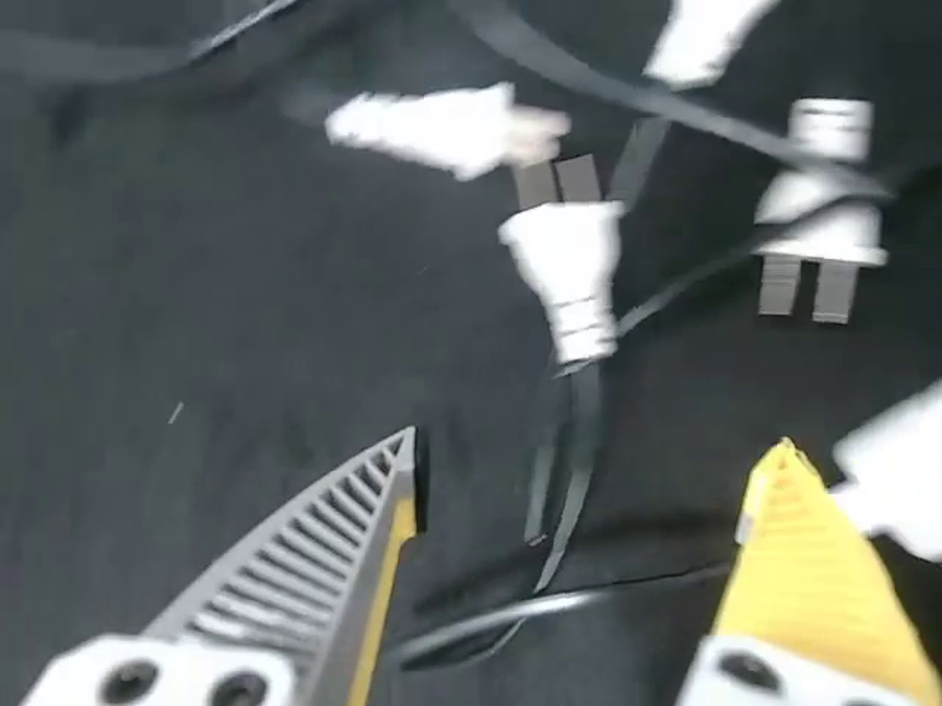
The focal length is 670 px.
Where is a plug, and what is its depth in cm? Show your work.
Position in the image: (567, 258)
Endpoints: (560, 203), (560, 362)
Span in the image = 362 - 203 = 159 px
Real span ≈ 4.4 cm
Distance from the camera = focal length · real span / span in the image = 670 · 4.4 / 159 = 18.5 cm
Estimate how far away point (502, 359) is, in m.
0.191
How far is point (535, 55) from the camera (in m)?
0.181
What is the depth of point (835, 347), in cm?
17.2
